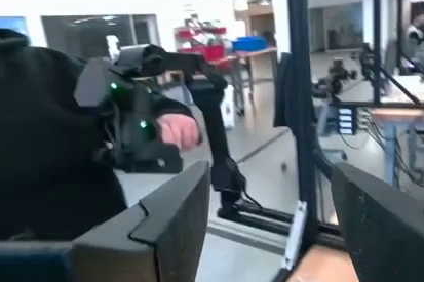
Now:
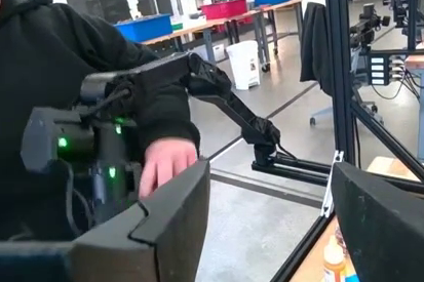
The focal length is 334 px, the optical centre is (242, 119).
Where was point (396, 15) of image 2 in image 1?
[364, 69]
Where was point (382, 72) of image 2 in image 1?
[350, 122]
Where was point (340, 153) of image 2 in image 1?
[303, 203]
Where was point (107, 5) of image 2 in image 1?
[86, 42]
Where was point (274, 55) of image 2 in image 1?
[249, 100]
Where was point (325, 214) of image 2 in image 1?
[287, 266]
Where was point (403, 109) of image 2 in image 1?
[370, 158]
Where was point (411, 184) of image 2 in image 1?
hidden
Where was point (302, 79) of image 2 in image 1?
[275, 125]
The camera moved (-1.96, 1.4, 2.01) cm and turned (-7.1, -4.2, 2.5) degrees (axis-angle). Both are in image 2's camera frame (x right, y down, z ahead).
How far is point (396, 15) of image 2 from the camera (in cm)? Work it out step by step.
Same point in image 1: (364, 69)
Lens distortion: small
Without the rotation = (364, 69) rotated by (7.1, 4.2, -2.5) degrees = (393, 17)
Disparity in x = 393 - 396 = -3 px, too small to triangulate
Depth ~ 222.6 cm
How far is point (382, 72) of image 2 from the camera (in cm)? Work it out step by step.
Same point in image 1: (350, 122)
Lens distortion: small
Without the rotation = (350, 122) rotated by (7.1, 4.2, -2.5) degrees = (378, 75)
Disparity in x = 378 - 382 = -4 px, too small to triangulate
Depth ~ 196.0 cm
